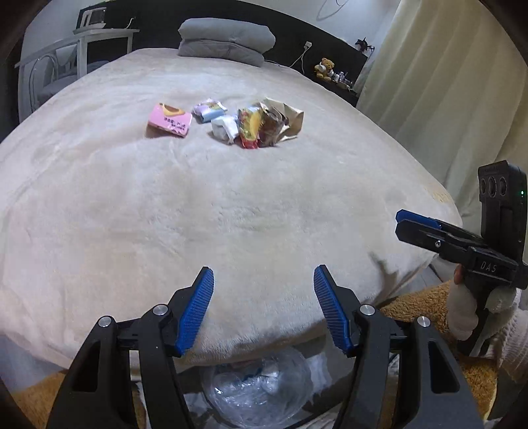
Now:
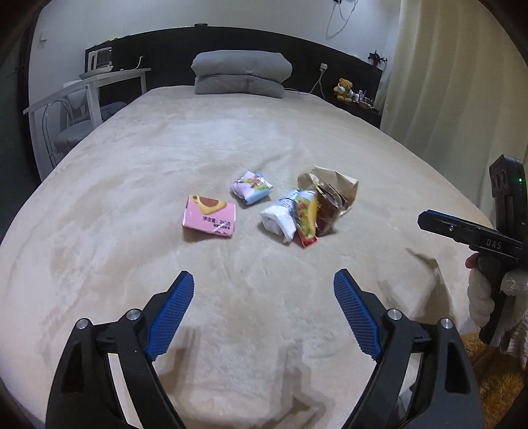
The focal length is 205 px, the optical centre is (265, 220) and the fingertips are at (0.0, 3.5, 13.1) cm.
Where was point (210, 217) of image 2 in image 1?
[169, 119]
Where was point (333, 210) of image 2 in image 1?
[274, 124]
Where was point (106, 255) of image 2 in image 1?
[80, 140]
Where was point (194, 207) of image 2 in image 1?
[159, 110]
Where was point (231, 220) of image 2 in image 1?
[186, 124]
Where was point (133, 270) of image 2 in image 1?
[99, 150]
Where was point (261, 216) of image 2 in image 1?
[212, 126]
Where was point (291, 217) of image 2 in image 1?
[236, 123]
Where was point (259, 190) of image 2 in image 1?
[214, 110]
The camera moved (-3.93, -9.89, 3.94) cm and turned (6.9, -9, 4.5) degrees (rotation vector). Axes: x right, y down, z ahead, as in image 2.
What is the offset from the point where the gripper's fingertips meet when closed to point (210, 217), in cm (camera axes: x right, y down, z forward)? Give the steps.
Match in image 1: (169, 119)
Lens distortion: too large to triangulate
Depth by eye: about 23.2 cm
Right of the camera: about -6.4 cm
Down from the camera: about -0.3 cm
From the fingertips = (right, down, depth) - fingertips = (-6.4, -0.3, 23.2) - (0.0, 3.5, 13.1) = (-6.4, -3.8, 10.1) cm
Is that point where the fingertips would close? no
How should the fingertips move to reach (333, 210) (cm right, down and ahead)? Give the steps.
Match in image 1: (274, 124)
Lens distortion: too large to triangulate
Depth by eye: about 25.2 cm
Right of the camera: about 8.7 cm
Down from the camera: about -1.2 cm
From the fingertips = (right, down, depth) - fingertips = (8.7, -1.2, 25.2) - (0.0, 3.5, 13.1) = (8.7, -4.7, 12.1) cm
Is that point where the fingertips would close? no
